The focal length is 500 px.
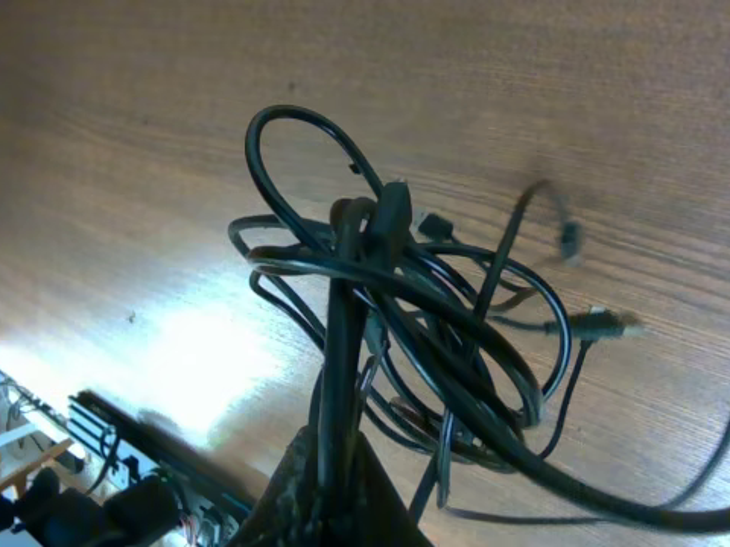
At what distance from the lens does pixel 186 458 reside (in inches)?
21.13

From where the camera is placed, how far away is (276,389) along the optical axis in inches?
17.92

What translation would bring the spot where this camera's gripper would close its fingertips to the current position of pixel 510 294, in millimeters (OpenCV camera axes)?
(103, -21, 246)

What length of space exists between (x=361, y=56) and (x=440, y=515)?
14.14 inches

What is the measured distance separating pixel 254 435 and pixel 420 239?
263 mm

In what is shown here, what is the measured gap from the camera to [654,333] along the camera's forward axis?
30.4cm

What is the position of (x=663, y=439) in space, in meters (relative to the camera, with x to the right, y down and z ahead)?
(0.183, 0.102, 0.311)

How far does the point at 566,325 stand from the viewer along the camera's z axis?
324 millimetres

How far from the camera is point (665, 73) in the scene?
0.28 meters

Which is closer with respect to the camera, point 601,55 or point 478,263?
point 601,55

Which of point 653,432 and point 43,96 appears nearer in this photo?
point 653,432

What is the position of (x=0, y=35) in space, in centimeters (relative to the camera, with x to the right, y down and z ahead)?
(-45.1, -29.5, 58.0)

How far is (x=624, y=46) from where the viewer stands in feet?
0.94

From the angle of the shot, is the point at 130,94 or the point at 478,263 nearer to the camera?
the point at 478,263

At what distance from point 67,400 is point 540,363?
1.996 feet

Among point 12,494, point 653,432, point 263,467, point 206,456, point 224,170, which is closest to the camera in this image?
point 653,432

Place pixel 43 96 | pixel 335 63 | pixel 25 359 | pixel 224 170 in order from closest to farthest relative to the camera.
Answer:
pixel 335 63 → pixel 224 170 → pixel 43 96 → pixel 25 359

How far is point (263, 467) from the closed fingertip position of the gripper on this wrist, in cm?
42.7

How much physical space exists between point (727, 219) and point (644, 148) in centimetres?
5.8

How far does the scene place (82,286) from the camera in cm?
58.0

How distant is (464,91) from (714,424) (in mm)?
253

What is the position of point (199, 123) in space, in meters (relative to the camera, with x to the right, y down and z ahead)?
(-0.153, -0.139, 0.449)

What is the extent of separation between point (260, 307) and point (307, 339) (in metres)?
0.06

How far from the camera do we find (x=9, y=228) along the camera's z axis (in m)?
0.64

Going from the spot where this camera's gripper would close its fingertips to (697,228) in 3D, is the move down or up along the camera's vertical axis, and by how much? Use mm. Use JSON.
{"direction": "up", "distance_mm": 60}

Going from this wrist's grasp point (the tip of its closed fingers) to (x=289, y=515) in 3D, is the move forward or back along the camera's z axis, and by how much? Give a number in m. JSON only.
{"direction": "back", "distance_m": 0.034}

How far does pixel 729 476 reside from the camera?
0.978 ft
